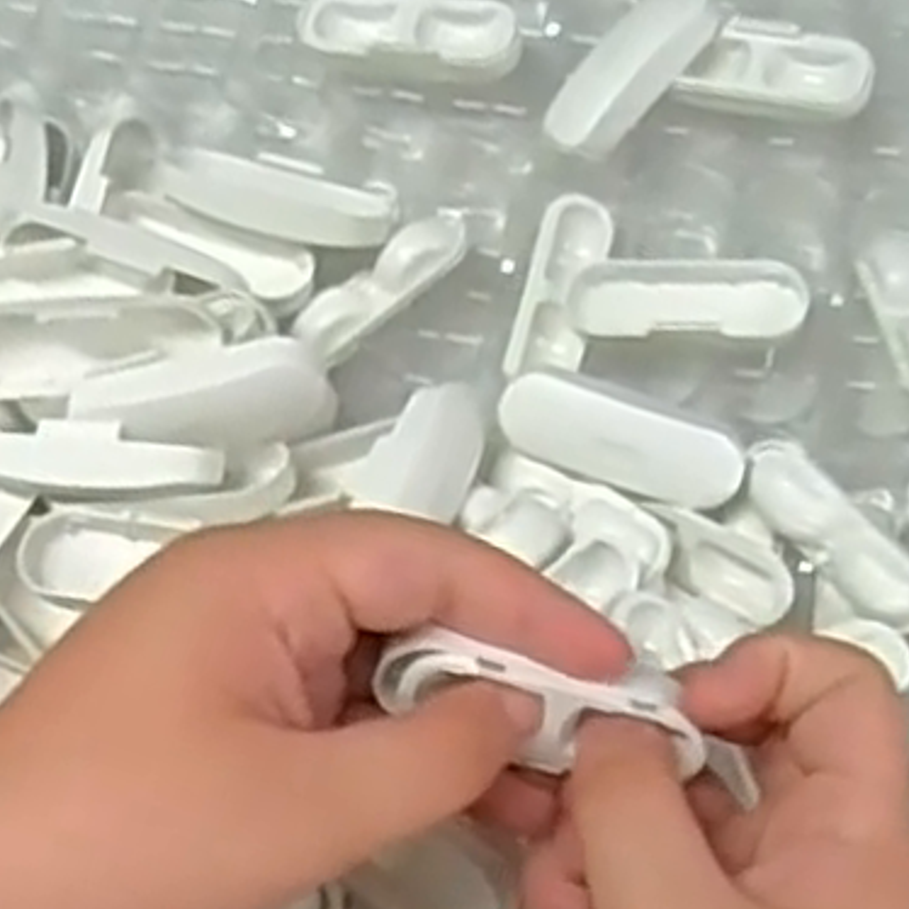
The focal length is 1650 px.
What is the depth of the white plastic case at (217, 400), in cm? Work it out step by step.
Edges: (67, 418), (326, 367)
True size ≈ 6.7 cm
Size in pixels = √((326 − 67)² + (418 − 367)²) = 264 px
Depth = focal length × true size ÷ size in pixels = 1650 × 6.7 ÷ 264 = 41.9 cm
